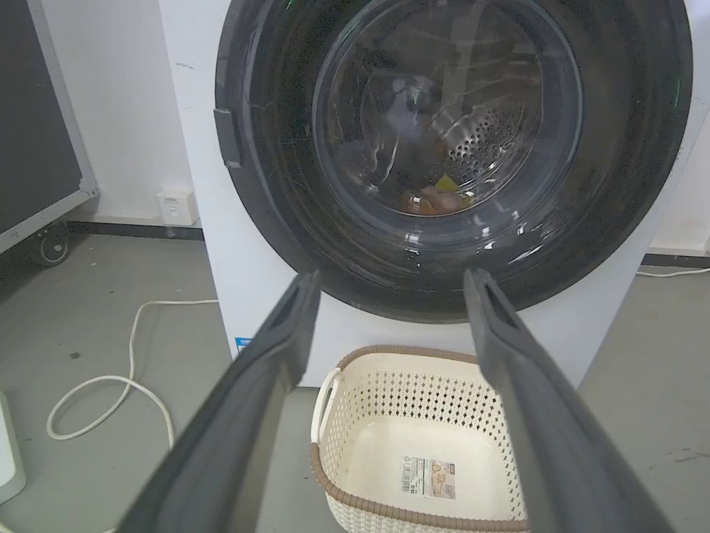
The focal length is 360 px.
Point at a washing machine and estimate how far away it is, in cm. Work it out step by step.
Position in the image: (430, 138)
Edges: (195, 193), (671, 193)
Span in pixels = 671 - 195 = 476 px
Actual span ≈ 60.4 cm
Depth = focal length · actual span / span in pixels = 360 · 60.4 / 476 = 45.7 cm
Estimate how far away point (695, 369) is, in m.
0.781
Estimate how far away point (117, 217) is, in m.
1.103
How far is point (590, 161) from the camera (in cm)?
41.0
